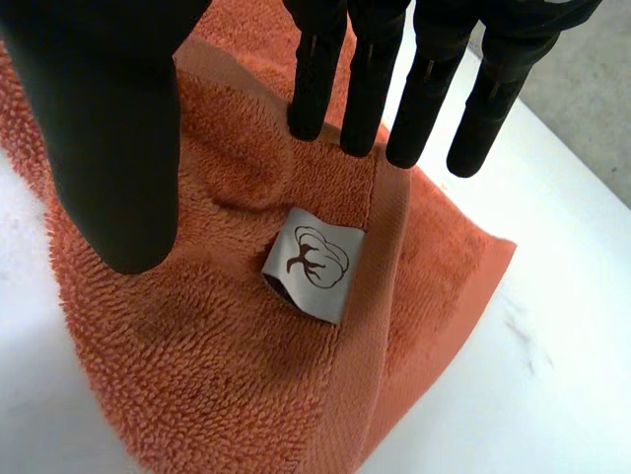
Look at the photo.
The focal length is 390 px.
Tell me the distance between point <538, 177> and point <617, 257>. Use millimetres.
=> Just about 102 mm.
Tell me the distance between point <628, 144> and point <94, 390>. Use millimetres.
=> Just about 586 mm.
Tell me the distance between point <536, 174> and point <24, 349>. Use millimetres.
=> Just about 416 mm.
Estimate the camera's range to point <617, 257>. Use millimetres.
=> About 359 mm.
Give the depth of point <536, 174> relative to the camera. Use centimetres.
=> Around 37.9 cm.
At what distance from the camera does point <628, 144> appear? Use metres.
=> About 0.463 m.
